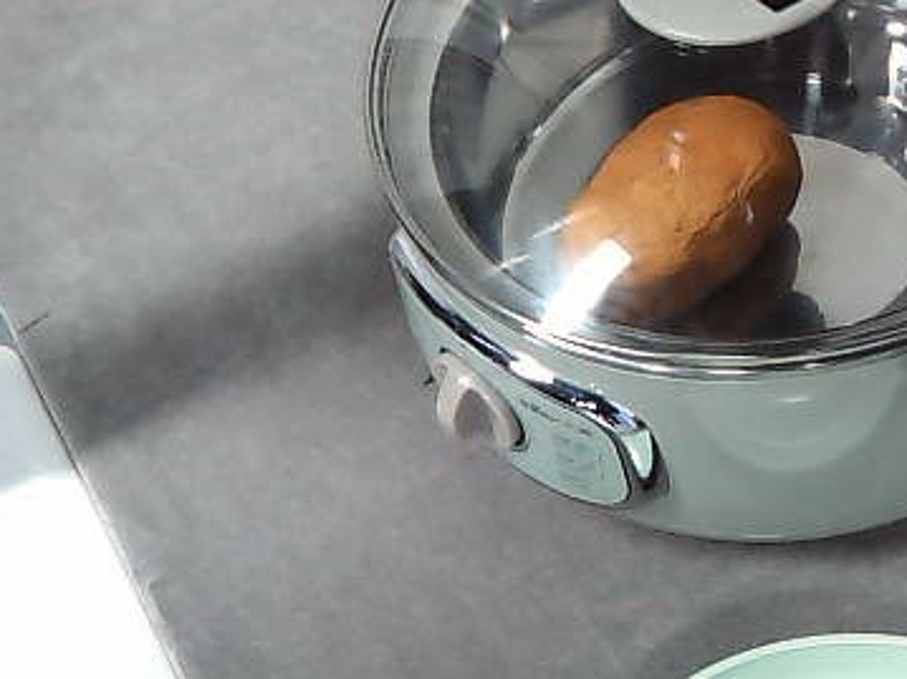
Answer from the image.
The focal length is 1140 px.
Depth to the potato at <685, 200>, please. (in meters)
0.371

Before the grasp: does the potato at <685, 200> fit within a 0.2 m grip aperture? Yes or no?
Yes

